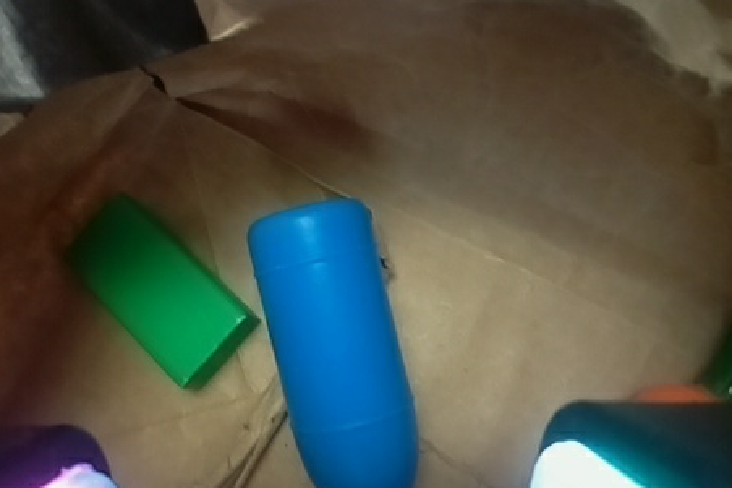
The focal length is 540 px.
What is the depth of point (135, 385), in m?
0.173
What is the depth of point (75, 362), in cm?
17.7
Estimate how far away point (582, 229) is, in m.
0.158
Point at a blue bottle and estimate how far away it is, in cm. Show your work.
Location: (344, 401)
Edges: (291, 430), (412, 400)
Apparent span = √((412 − 291)² + (430 − 400)²) = 125 px
Actual span ≈ 3.2 cm
Distance from the camera = focal length × actual span ÷ apparent span = 540 × 3.2 ÷ 125 = 13.8 cm
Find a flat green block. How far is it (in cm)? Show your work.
Location: (157, 286)
Edges: (89, 224), (226, 359)
Apparent span = √((226 − 89)² + (359 − 224)²) = 192 px
Actual span ≈ 6.3 cm
Distance from the camera = focal length × actual span ÷ apparent span = 540 × 6.3 ÷ 192 = 17.7 cm
